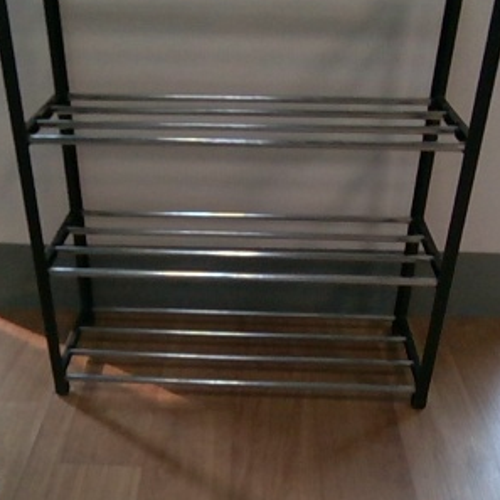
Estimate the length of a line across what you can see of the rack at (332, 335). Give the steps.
Physical size ≈ 49.7 cm
Opposite edges: (17, 165), (475, 165)
Apparent size = 475 − 17 = 458 px
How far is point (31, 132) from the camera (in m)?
0.754
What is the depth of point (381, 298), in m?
1.100
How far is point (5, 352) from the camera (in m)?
1.001
